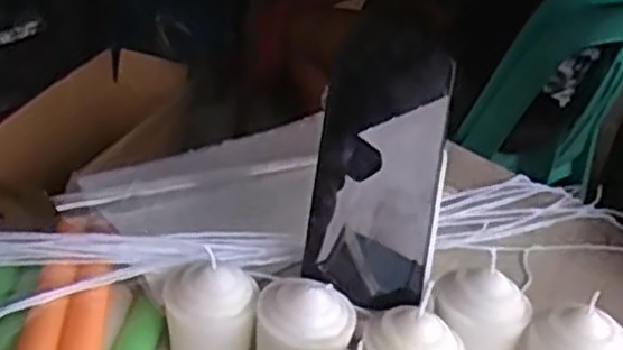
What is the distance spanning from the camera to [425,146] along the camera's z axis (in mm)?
516

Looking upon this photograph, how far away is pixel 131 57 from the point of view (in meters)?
1.685

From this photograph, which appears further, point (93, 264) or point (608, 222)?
point (608, 222)

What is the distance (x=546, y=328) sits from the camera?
1.628 feet

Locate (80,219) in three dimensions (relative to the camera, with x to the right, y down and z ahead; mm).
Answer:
(-155, 30, 546)

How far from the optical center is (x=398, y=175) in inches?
20.44

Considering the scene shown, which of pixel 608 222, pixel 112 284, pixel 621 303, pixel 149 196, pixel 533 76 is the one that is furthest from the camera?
pixel 533 76

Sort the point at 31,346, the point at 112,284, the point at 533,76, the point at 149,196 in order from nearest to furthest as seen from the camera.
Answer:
the point at 31,346 → the point at 112,284 → the point at 149,196 → the point at 533,76

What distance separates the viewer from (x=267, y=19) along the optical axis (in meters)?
1.705

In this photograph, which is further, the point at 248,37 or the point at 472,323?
the point at 248,37

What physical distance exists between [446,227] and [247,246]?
0.619ft

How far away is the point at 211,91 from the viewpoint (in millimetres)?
1754

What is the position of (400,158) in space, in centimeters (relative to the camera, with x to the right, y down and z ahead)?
(5.5, -1.0, 51.7)

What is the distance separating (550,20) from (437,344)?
2.740 ft

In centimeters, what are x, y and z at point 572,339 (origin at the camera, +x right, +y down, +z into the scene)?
(14.9, 9.4, 48.2)

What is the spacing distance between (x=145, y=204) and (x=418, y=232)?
0.613 ft

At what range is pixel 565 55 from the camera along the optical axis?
1.237 m

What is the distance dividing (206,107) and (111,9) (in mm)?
302

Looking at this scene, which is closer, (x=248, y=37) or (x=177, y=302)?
(x=177, y=302)

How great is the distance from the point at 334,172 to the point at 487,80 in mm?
806

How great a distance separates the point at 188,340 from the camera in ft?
1.600

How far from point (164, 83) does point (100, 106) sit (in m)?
0.140

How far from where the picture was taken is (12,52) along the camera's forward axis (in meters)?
1.569
